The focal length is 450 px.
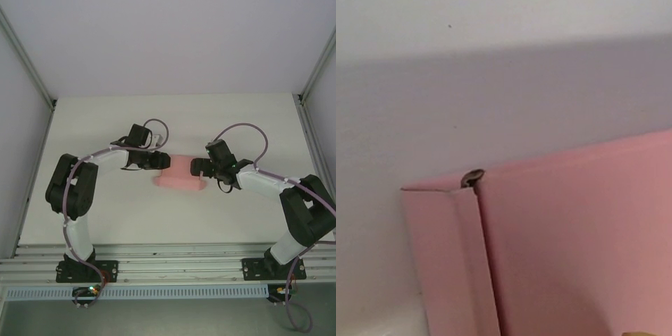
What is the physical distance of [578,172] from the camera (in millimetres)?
92

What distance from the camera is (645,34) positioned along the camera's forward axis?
6.29 inches

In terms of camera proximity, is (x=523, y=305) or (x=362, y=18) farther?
(x=362, y=18)

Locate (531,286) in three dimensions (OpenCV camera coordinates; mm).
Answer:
(5, 23, 83)

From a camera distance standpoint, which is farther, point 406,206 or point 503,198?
point 406,206

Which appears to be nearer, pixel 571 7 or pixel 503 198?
pixel 503 198

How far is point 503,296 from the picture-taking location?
0.08 m

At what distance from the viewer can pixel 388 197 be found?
11.2cm

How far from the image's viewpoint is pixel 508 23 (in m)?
0.13

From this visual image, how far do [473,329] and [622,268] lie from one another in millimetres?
35

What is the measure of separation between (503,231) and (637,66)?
10.1 cm

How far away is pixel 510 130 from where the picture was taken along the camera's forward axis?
131mm

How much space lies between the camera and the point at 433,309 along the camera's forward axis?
10.5 centimetres

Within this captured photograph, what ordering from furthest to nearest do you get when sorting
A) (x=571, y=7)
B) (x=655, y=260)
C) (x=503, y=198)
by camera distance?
(x=571, y=7) → (x=655, y=260) → (x=503, y=198)

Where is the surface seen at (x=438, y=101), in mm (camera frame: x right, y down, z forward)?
(-17, -18, 120)

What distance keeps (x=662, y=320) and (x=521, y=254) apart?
45 mm

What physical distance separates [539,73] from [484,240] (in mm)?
71

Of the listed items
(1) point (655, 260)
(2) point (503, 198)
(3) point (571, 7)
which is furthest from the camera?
(3) point (571, 7)

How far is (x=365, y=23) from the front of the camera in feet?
0.36

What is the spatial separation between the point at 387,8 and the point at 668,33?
10.4 cm

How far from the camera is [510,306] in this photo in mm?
81

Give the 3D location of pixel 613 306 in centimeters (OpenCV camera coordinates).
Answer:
(2.4, 3.0, 9.4)

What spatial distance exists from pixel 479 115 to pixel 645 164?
4.8 cm
